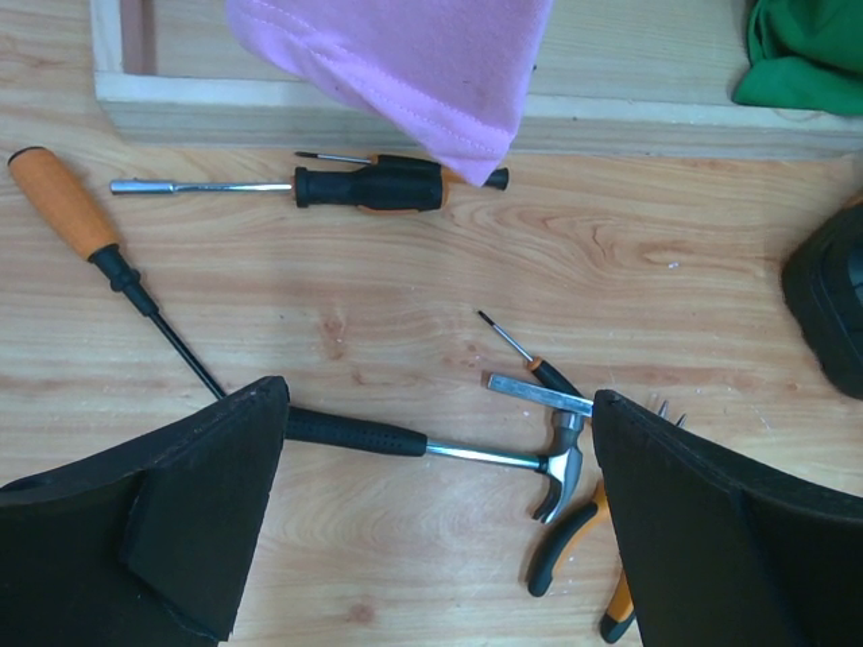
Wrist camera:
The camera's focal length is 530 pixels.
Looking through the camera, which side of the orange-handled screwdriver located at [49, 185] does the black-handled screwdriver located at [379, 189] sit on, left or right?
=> right
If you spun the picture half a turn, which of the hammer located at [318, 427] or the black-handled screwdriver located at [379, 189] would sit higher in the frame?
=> the hammer
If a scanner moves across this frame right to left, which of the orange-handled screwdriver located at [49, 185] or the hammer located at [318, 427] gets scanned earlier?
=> the hammer
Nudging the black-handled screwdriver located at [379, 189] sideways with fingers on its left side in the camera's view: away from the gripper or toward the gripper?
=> toward the gripper
